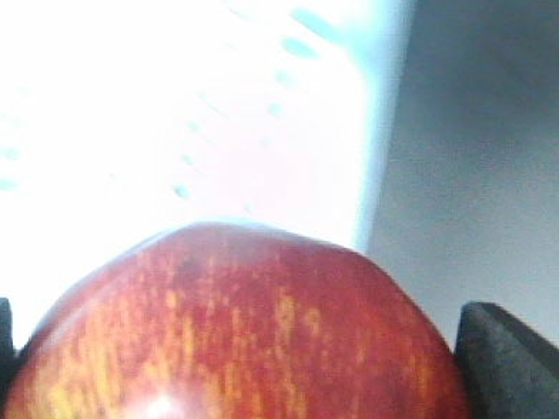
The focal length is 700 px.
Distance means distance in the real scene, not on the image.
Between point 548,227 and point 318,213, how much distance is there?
9.4cm

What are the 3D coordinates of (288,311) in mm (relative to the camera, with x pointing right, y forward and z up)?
(1, 96, -14)

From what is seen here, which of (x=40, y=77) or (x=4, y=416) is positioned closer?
(x=4, y=416)

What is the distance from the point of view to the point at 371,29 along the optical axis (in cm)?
25.3

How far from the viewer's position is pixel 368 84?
0.26 meters

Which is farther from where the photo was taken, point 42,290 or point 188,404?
point 42,290

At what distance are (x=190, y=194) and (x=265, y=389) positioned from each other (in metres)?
0.16

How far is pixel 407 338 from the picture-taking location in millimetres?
102

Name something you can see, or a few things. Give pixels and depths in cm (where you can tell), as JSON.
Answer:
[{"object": "basket", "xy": [70, 69]}, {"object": "apple", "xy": [233, 382], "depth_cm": 8.7}]

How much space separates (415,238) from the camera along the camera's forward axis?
277 millimetres

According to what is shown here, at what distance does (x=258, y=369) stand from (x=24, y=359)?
0.126 ft

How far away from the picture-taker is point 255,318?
0.307 feet

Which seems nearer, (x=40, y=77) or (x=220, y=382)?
(x=220, y=382)

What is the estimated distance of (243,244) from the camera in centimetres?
10.5

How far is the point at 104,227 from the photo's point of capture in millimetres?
252

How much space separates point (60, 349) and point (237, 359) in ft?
0.09

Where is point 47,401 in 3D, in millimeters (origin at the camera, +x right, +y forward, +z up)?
(-30, 92, -25)

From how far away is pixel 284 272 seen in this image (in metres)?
0.10
